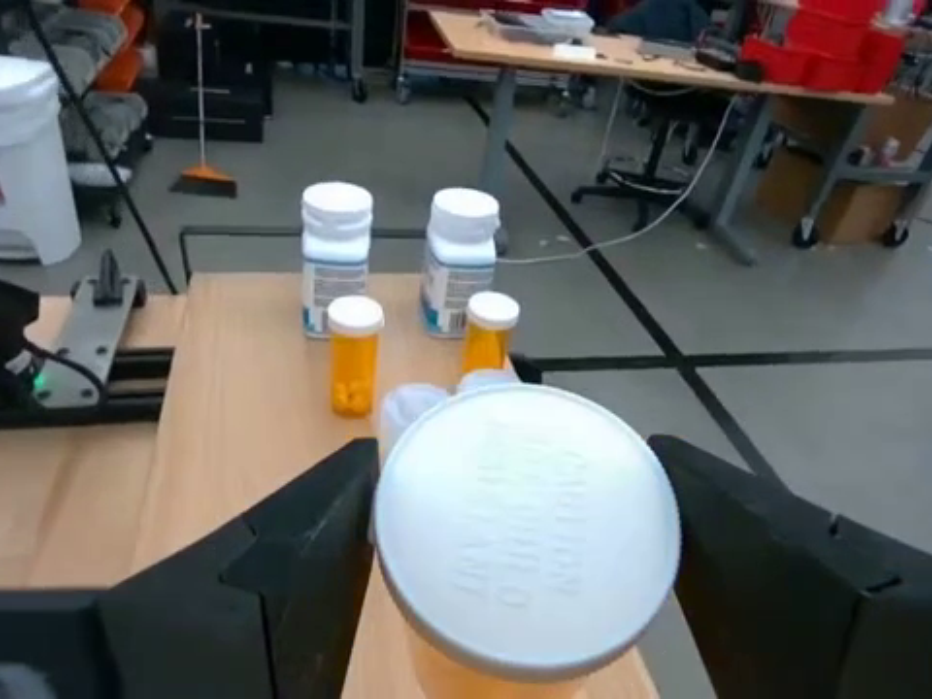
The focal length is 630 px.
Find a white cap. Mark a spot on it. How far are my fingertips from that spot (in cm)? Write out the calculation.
Where the fingertips would meet: pixel (510, 460), depth ≈ 10.9 cm
White cap: pixel (527, 513), depth ≈ 9.0 cm
Forward = object depth - fingertip depth = 9.0 - 10.9 = -1.9 cm
Right of the fingertips ≈ 0.1 cm
Down from the fingertips ≈ 0.5 cm
Total distance = √(forward² + right² + down²) = √((-1.9)² + 0.1² + 0.5²) = 2.0 cm
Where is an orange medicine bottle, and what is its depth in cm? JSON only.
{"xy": [354, 311], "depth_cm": 29.8}
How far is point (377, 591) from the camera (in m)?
0.252
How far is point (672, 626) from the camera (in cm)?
133.2
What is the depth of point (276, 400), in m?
0.330
